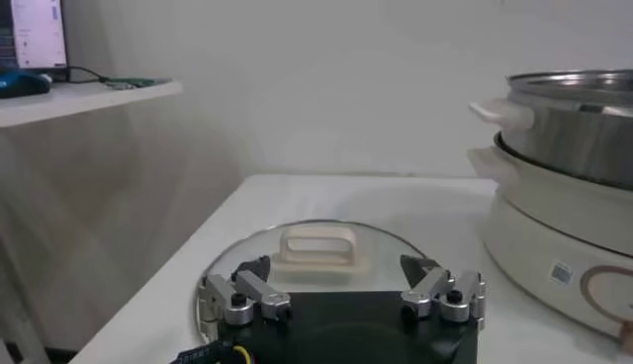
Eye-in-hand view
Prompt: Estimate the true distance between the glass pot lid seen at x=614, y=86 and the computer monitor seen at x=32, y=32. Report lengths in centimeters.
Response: Approximately 98.0 centimetres

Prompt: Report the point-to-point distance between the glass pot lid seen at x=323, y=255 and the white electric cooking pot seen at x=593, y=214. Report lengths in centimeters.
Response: Approximately 25.5 centimetres

